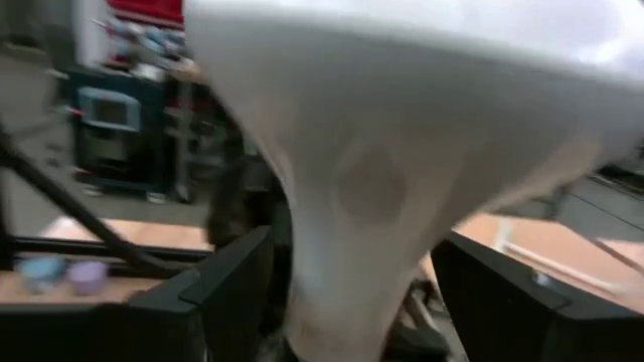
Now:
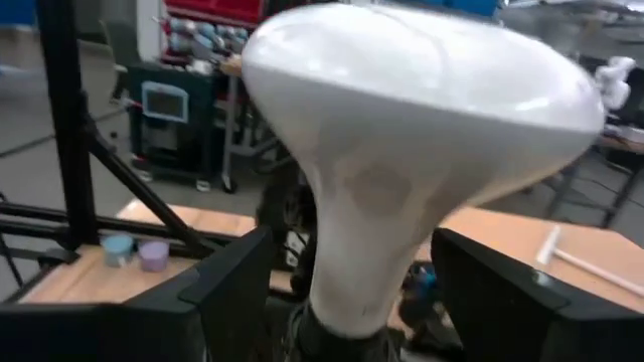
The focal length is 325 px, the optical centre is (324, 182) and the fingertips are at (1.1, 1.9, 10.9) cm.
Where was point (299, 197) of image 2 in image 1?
[246, 205]
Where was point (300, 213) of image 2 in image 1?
[247, 223]
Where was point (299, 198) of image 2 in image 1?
[246, 206]
